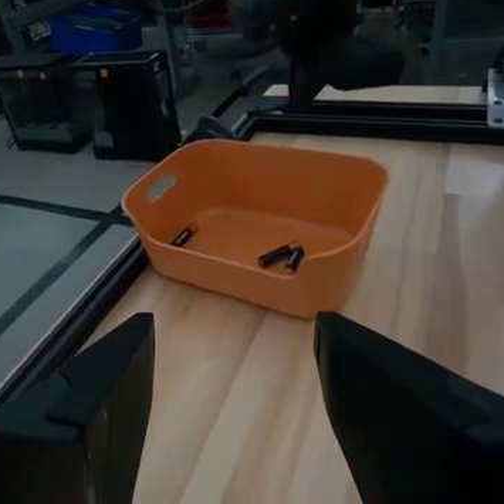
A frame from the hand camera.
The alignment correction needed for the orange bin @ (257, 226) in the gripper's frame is 58 mm to the right and 80 mm down.
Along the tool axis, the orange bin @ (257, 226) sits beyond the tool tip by 354 mm.
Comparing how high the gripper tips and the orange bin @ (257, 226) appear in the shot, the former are lower.
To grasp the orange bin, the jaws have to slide right.
